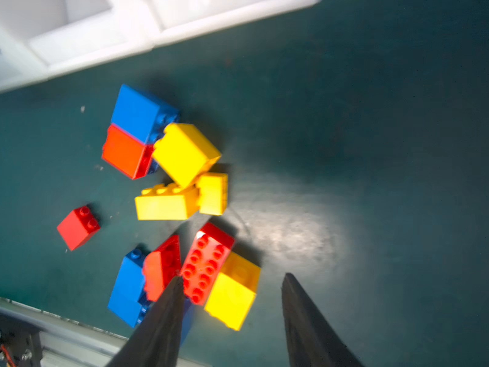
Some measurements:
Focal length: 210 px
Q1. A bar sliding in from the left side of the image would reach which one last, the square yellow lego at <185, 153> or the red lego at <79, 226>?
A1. the square yellow lego

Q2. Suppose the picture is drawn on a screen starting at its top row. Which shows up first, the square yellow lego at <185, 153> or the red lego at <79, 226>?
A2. the square yellow lego

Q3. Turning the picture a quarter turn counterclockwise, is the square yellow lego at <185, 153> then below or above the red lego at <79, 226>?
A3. above

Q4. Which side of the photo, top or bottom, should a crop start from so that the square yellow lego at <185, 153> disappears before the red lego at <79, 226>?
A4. top

